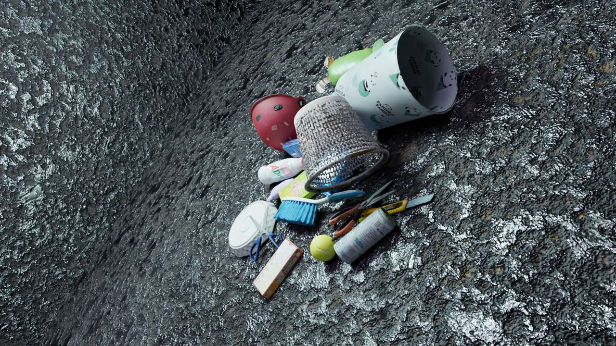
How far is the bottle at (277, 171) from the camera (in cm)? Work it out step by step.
Edge pixels: (258, 178), (302, 163)
True size across the line of sight ≈ 15.5 cm
Size in pixels = √((302 − 258)² + (178 − 163)²) = 46 px
Focal length ≈ 440 px
Depth = focal length × true size ÷ size in pixels = 440 × 15.5 ÷ 46 = 148.3 cm
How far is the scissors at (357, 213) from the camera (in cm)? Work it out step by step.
Edge pixels: (328, 224), (392, 181)
True size across the line of sight ≈ 19.2 cm
Size in pixels = √((392 − 328)² + (224 − 181)²) = 77 px
Depth = focal length × true size ÷ size in pixels = 440 × 19.2 ÷ 77 = 109.7 cm
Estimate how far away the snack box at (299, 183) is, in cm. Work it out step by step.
Edge pixels: (278, 193), (306, 180)
True size across the line of sight ≈ 9.4 cm
Size in pixels = √((306 − 278)² + (193 − 180)²) = 31 px
Depth = focal length × true size ÷ size in pixels = 440 × 9.4 ÷ 31 = 133.4 cm
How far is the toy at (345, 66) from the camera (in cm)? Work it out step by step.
Edge pixels: (316, 91), (381, 38)
True size across the line of sight ≈ 26.0 cm
Size in pixels = √((381 − 316)² + (91 − 38)²) = 84 px
Depth = focal length × true size ÷ size in pixels = 440 × 26.0 ÷ 84 = 136.2 cm
